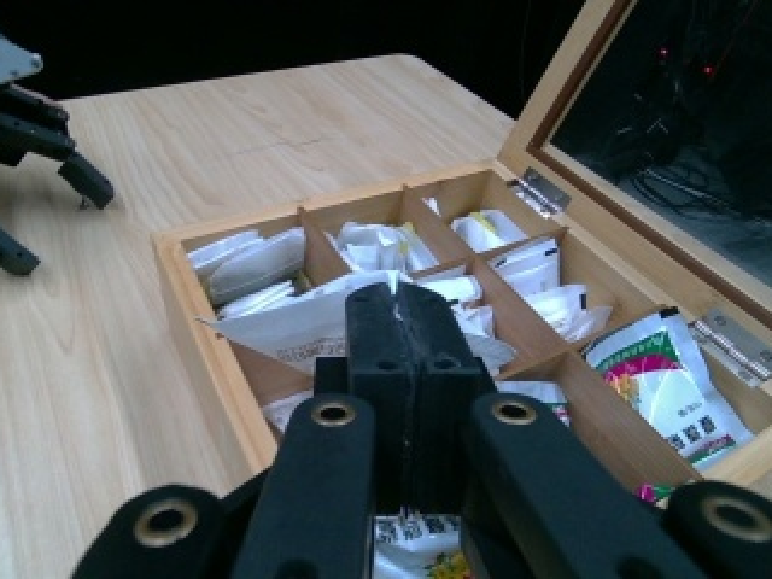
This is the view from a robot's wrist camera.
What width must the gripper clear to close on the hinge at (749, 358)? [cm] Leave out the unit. 1.9
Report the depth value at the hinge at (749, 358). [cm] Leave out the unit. 24.7
